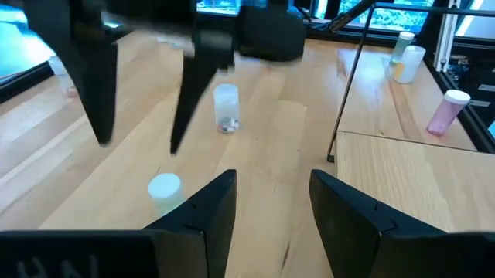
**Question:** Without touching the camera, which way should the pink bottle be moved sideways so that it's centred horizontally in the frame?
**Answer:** left

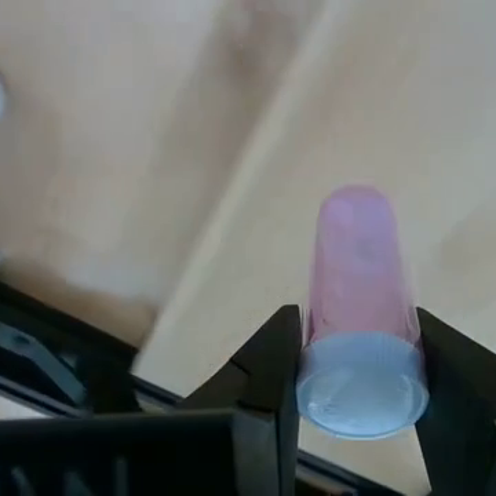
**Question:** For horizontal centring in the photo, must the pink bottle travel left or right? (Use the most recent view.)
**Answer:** left

